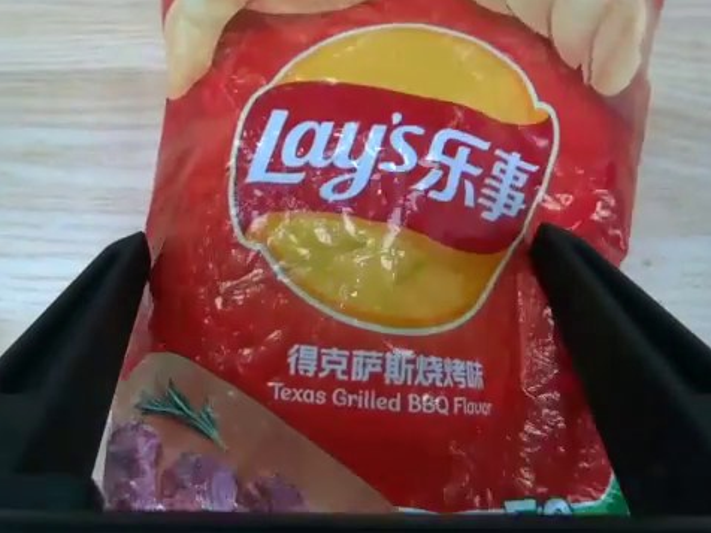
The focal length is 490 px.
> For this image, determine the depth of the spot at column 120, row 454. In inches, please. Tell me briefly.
In camera coordinates, the spot at column 120, row 454 has a depth of 4.2 inches.
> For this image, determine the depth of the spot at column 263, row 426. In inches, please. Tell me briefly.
In camera coordinates, the spot at column 263, row 426 has a depth of 4.0 inches.
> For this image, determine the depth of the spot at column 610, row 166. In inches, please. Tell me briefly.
In camera coordinates, the spot at column 610, row 166 has a depth of 5.2 inches.
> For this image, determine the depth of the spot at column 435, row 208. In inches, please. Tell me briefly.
In camera coordinates, the spot at column 435, row 208 has a depth of 4.4 inches.
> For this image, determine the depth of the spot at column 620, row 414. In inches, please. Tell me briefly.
In camera coordinates, the spot at column 620, row 414 has a depth of 3.6 inches.
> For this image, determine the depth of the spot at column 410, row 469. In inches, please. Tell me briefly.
In camera coordinates, the spot at column 410, row 469 has a depth of 3.9 inches.
